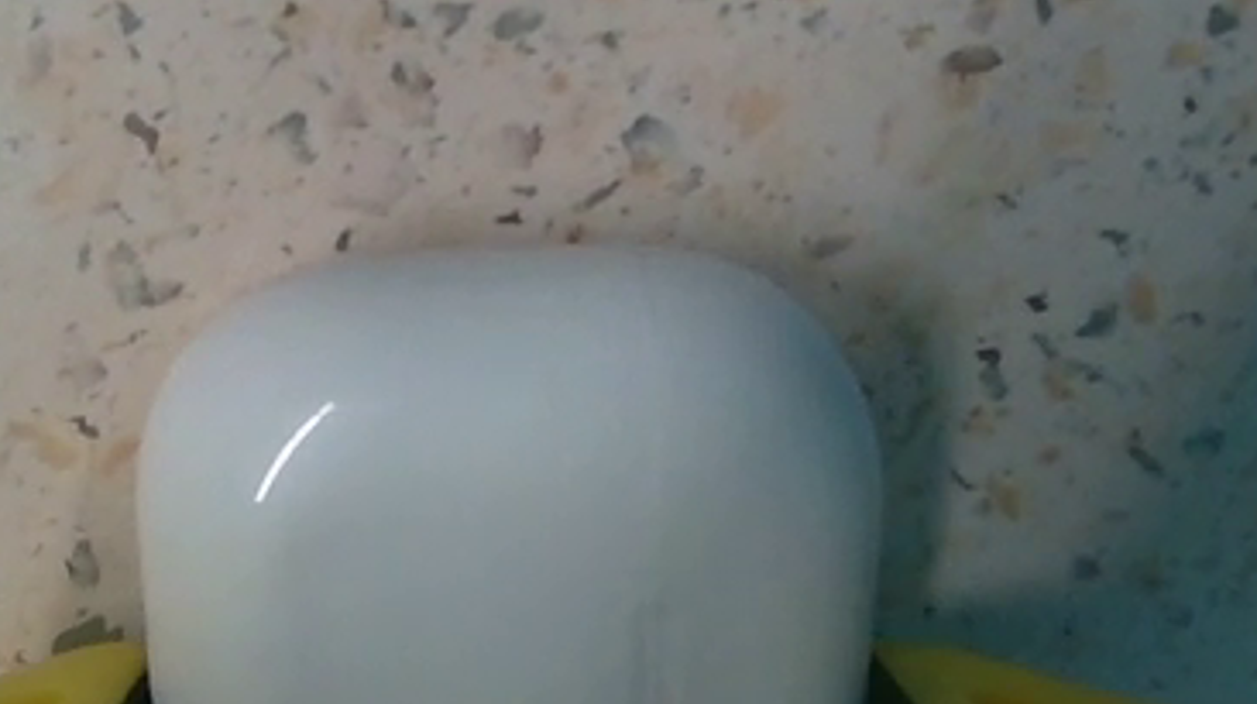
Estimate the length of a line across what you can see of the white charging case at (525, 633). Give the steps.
Actual size ≈ 4.3 cm
Edges: (149, 633), (867, 633)
Apparent size = 867 − 149 = 718 px
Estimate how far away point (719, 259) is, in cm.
8.4
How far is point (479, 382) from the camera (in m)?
0.075
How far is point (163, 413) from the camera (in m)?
0.080
